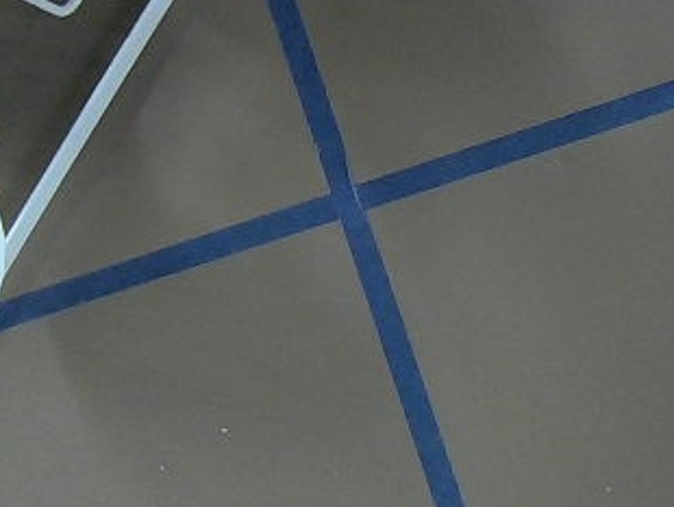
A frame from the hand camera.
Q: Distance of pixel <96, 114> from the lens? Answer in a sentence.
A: It's 361mm away.
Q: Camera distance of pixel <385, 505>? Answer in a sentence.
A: I'd estimate 354mm.
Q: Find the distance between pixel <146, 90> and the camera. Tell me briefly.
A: 365mm from the camera.
